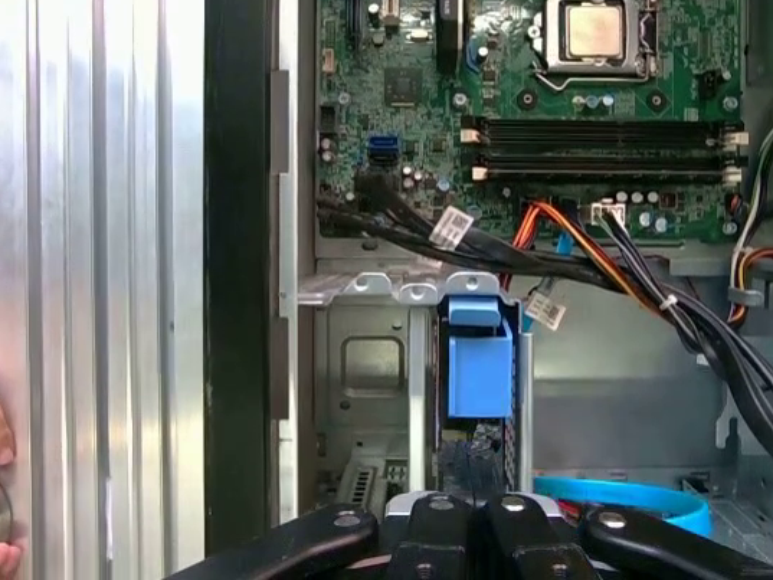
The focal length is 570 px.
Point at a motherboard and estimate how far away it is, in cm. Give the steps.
Position in the image: (529, 43)
Edges: (320, 66), (742, 66)
Apparent size = 742 - 320 = 422 px
Actual size ≈ 24.5 cm
Distance = focal length · actual size / apparent size = 570 · 24.5 / 422 = 33.1 cm
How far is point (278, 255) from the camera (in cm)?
17.5
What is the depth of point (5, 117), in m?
0.34
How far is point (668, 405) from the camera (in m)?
0.35
